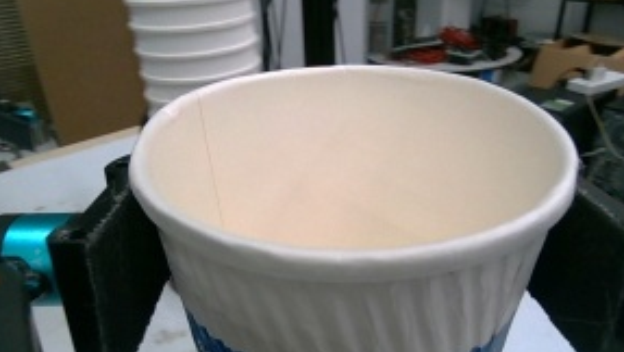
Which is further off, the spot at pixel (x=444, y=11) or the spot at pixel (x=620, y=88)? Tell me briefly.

That's the spot at pixel (x=444, y=11).

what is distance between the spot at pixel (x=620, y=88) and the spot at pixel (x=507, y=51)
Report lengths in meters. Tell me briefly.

roughly 1.50 metres

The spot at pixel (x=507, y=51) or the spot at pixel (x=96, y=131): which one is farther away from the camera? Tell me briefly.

The spot at pixel (x=507, y=51) is further.

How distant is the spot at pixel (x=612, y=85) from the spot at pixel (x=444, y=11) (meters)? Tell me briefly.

Roughly 1.62 metres.

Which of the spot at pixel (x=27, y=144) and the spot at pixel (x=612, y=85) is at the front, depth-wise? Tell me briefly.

Looks like the spot at pixel (x=27, y=144).

